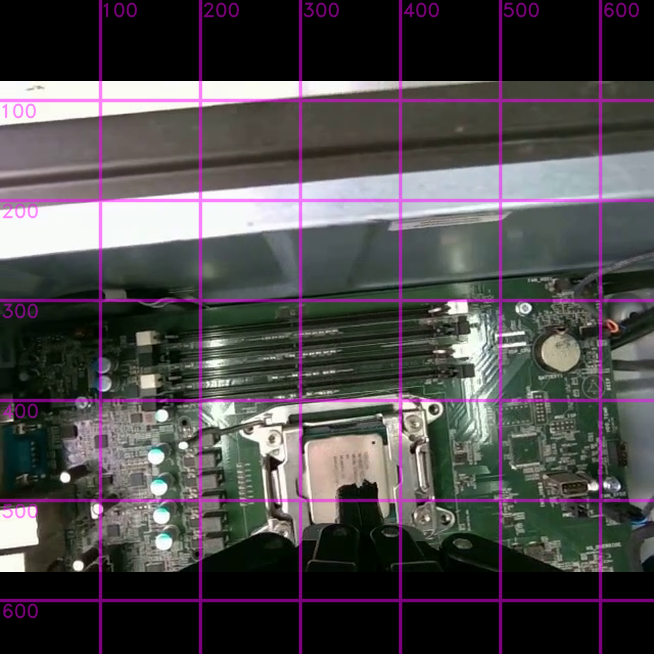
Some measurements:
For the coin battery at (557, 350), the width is 2.3 cm.
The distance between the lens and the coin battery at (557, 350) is 20.3 cm.
